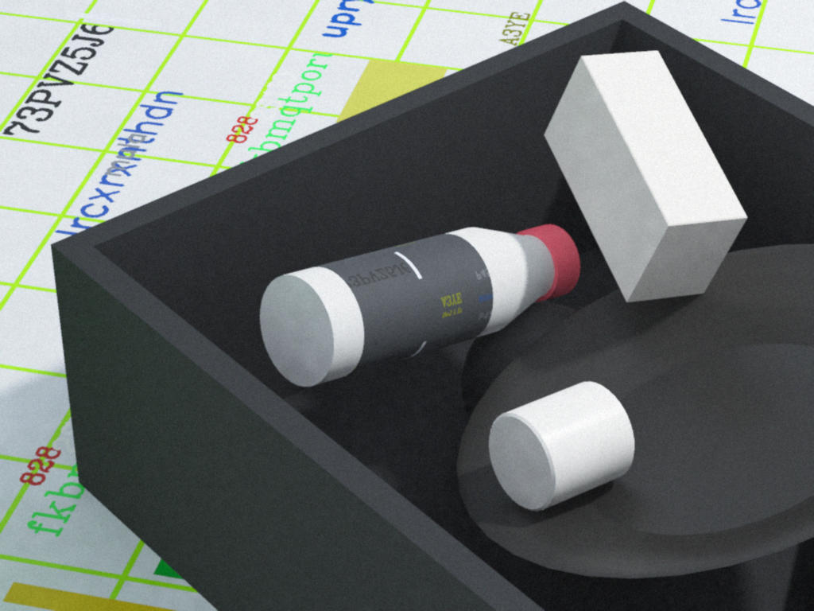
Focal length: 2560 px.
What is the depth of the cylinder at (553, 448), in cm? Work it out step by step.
Real span ≈ 5.3 cm
Edges: (495, 472), (628, 419)
Span in pixels = √((628 - 495)² + (472 - 419)²) = 143 px
Depth = focal length · real span / span in pixels = 2560 · 5.3 / 143 = 94.9 cm
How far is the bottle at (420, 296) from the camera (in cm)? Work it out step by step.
Real span ≈ 4.2 cm
Edges: (406, 243), (434, 349)
Span in pixels = √((434 - 406)² + (349 - 243)²) = 110 px
Depth = focal length · real span / span in pixels = 2560 · 4.2 / 110 = 97.7 cm
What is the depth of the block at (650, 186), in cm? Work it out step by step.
Real span ≈ 10.5 cm
Edges: (585, 55), (703, 292)
Span in pixels = √((703 - 585)² + (292 - 55)²) = 265 px
Depth = focal length · real span / span in pixels = 2560 · 10.5 / 265 = 101.4 cm
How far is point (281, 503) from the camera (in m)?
0.915
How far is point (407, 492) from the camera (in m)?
1.049
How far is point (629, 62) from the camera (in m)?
1.025
